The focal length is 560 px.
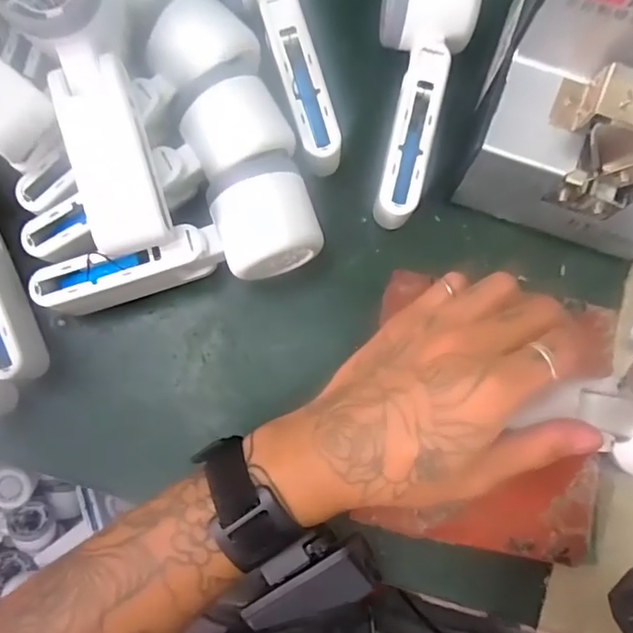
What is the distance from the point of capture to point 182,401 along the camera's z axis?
13.76 inches

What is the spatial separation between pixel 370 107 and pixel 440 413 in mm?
214

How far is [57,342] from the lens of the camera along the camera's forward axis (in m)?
0.352

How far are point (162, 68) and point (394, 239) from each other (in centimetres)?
17.2

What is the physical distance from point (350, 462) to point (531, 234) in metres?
0.201

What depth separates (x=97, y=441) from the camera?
0.340 m

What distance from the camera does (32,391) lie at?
0.333 m

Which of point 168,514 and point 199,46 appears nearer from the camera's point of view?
point 168,514

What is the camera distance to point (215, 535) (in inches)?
10.01

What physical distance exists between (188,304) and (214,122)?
109 mm

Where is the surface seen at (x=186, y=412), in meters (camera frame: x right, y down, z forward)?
(-0.082, 0.061, 0.349)

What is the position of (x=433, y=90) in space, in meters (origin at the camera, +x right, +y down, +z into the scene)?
(0.068, -0.130, 0.340)

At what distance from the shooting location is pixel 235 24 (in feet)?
1.124

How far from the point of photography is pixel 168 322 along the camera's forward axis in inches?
14.02

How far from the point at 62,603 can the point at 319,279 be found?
0.747 ft

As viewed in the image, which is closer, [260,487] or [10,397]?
[260,487]

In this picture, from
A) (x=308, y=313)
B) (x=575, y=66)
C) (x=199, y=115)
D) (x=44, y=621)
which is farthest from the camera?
(x=308, y=313)

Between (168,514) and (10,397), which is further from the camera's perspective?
(10,397)

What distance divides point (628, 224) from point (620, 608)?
20.4cm

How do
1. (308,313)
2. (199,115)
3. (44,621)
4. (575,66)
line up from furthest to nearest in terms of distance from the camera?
(308,313)
(199,115)
(575,66)
(44,621)

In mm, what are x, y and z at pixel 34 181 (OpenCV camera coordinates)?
(-163, -76, 333)

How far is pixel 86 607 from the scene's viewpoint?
0.820ft

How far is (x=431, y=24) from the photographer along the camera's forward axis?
347 mm
